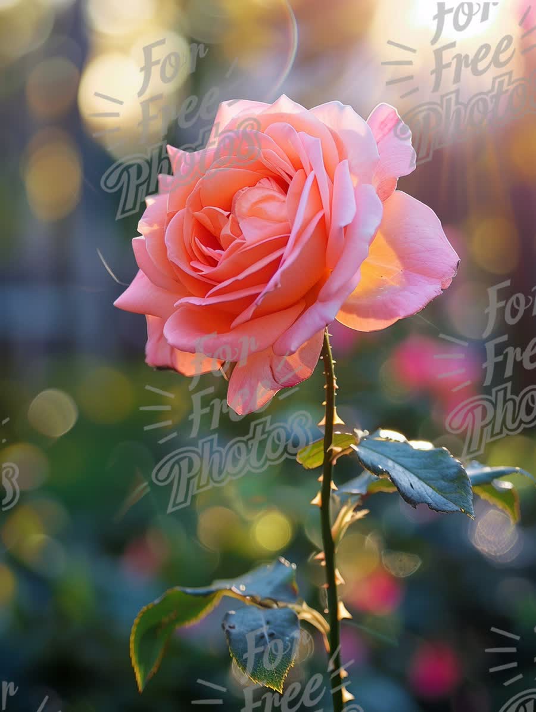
I'd like to know which is nearer the camera: the rose bloom at pixel (283, 244) or the blurred pink flower in background at pixel (437, 370). -> rose bloom
Check whether the distance from the camera to the outer rose petal at pixel (339, 274) exceeds 40 centimetres. -> no
is the camera less than 110 centimetres away from the spot at pixel (486, 261) -> yes
Camera distance of the spot at pixel (281, 497) in cm? Just the number. -> 67.9
what is distance between the blurred pink flower in background at pixel (437, 370) and the outer rose petal at pixel (339, 274)
In cm, please. Just the number. -> 47.7
Could you estimate how far the spot at pixel (53, 448) is from the camera in cm? Just the number. -> 93.0
From where this photo was taken, how far away is the spot at pixel (532, 140) in cm? Just the number. -> 79.3
